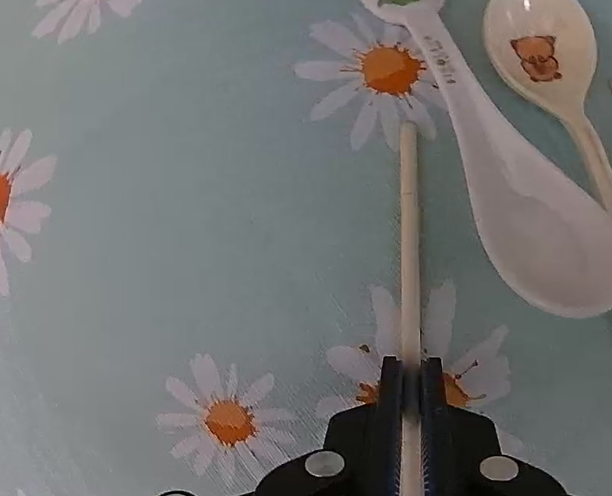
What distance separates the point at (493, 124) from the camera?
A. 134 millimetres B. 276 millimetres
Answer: A
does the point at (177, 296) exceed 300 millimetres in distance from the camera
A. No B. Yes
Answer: A
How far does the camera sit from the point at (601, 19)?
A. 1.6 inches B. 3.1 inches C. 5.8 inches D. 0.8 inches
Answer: C
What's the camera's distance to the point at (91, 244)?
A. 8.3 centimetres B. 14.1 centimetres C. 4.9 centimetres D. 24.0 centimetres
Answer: B
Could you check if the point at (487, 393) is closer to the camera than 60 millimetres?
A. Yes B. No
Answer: B
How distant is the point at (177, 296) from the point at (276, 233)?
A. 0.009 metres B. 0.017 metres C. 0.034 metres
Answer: C
